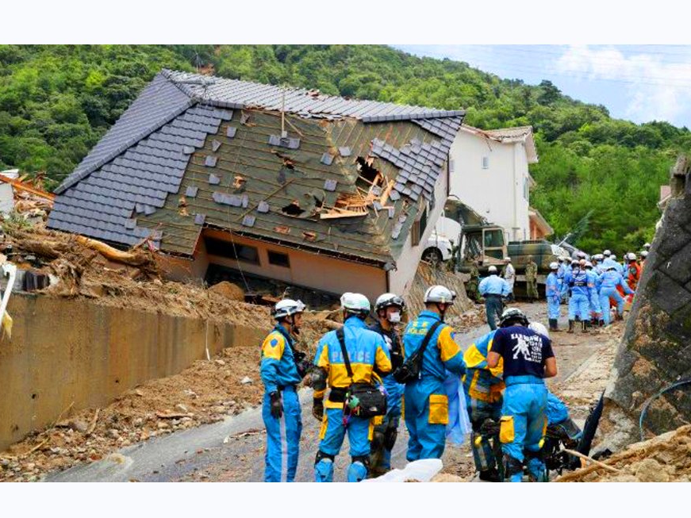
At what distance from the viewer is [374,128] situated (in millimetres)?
26528

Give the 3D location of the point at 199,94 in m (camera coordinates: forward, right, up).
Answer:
(27.56, -3.74, 4.23)

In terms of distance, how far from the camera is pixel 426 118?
91.4 feet

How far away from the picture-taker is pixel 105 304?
51.9ft

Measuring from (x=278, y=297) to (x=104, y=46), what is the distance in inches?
1120

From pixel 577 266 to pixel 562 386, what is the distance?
863 cm

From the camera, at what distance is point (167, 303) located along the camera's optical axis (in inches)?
717

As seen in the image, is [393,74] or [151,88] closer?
[151,88]

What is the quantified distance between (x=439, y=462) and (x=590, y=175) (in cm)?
4694

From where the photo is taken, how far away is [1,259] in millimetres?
13432

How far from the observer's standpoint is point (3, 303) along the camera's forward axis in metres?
13.2

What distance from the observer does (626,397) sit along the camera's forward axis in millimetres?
11286

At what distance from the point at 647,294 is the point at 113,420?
298 inches

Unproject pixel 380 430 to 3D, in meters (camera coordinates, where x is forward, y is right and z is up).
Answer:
(11.05, 0.36, -1.76)

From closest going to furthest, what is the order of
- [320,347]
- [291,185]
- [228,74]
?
1. [320,347]
2. [291,185]
3. [228,74]

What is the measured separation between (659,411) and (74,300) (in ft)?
26.6

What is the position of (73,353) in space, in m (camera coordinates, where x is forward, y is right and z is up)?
(14.91, -3.78, -1.31)

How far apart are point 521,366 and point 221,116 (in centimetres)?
1683

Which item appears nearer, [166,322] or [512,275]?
[166,322]

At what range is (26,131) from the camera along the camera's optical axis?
38.7 meters

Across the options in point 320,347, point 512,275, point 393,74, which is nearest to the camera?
point 320,347

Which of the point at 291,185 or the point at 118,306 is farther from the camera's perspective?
the point at 291,185

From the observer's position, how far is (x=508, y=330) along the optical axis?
10602 millimetres
